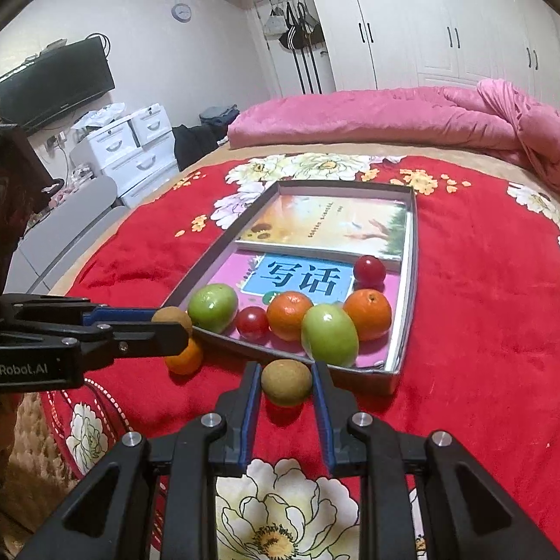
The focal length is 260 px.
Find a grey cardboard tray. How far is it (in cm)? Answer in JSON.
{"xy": [361, 380], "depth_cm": 17.1}
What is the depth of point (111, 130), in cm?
95.9
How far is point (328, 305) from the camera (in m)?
0.192
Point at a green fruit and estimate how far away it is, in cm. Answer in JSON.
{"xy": [328, 331], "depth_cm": 18.0}
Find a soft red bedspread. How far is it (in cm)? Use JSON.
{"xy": [490, 350], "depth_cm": 17.3}
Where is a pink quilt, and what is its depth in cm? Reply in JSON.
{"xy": [344, 119], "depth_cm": 60.2}
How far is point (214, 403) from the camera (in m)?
0.204
